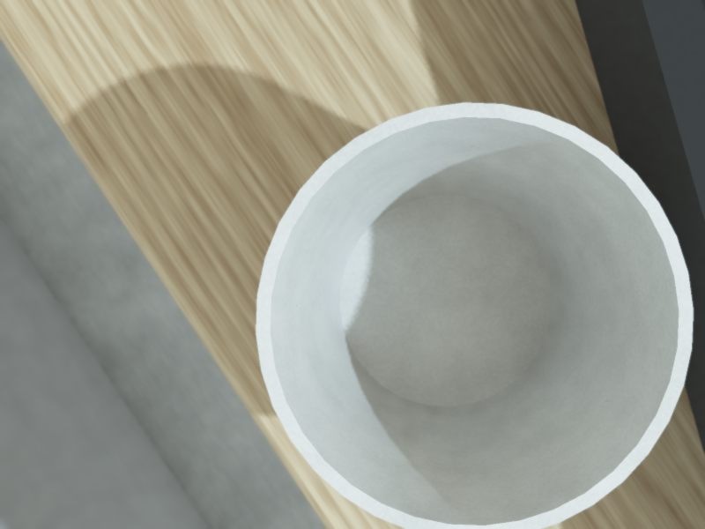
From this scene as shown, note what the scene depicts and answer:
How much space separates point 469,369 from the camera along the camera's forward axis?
39.5 cm

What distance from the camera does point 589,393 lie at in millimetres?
343

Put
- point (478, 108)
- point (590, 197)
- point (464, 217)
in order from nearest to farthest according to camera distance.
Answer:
point (478, 108), point (590, 197), point (464, 217)

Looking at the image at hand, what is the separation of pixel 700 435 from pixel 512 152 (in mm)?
117

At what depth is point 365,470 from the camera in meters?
0.32

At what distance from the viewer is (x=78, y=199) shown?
4.193 ft

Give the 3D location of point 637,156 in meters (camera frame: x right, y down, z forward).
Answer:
(0.074, -0.028, 0.374)

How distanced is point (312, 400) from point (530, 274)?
9.6cm

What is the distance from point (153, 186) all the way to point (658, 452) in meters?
0.16

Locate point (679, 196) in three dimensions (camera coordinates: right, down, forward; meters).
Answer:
(0.078, -0.016, 0.340)

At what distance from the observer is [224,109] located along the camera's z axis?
397mm

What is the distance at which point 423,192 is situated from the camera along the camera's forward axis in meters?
0.39

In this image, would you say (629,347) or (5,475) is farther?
(5,475)

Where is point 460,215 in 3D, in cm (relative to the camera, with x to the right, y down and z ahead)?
(3.0, -1.3, 39.4)

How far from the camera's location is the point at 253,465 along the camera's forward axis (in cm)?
128.3

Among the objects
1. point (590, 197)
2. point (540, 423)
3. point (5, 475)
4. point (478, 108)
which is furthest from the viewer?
point (5, 475)

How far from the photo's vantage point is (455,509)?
311 millimetres

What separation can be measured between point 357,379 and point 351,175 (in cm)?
8.1

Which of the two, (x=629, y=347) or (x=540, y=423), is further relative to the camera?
(x=540, y=423)

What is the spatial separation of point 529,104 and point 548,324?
61 mm

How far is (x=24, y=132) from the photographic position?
4.189 feet

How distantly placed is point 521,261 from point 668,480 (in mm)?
74

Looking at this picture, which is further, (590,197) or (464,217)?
(464,217)
